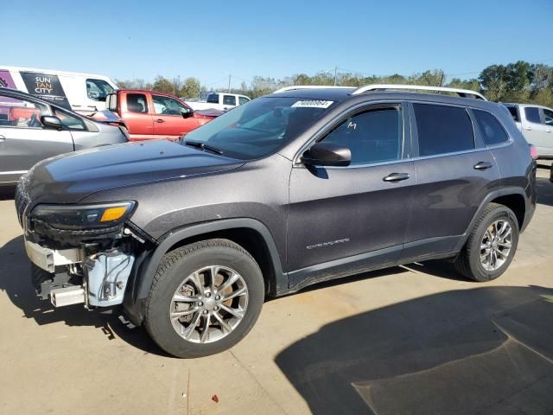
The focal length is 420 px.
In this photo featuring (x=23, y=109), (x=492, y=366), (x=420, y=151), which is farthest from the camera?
(x=23, y=109)

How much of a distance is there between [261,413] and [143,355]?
2.96 ft

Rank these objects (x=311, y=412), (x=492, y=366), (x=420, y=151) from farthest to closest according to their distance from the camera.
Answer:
1. (x=420, y=151)
2. (x=492, y=366)
3. (x=311, y=412)

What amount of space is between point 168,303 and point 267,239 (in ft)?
2.38

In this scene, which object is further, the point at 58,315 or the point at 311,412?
the point at 58,315

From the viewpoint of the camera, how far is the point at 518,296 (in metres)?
3.99

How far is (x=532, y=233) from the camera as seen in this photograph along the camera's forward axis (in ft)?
20.2

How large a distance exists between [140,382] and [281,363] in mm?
870

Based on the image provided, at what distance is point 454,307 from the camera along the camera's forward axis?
370 centimetres

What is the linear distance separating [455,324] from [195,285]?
6.98 ft

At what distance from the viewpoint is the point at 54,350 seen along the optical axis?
8.95 ft

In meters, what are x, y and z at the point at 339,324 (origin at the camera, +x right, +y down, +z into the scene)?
(0.48, 0.90, 3.27)

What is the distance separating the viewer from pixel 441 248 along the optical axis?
3.80 meters

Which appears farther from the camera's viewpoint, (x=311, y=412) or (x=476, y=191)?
(x=476, y=191)

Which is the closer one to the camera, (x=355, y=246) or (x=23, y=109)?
(x=355, y=246)

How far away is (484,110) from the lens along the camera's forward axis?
13.6 ft

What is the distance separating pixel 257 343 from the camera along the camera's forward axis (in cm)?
296

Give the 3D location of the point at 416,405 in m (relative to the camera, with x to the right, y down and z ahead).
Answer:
(0.80, 1.14, 2.44)

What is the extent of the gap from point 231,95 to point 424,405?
19.8 meters

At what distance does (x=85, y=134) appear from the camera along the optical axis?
6.29 m

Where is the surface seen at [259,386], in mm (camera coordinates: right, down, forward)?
(-101, 1066, 2535)

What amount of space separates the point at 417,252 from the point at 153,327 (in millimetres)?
2254

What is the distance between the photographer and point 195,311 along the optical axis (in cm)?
267
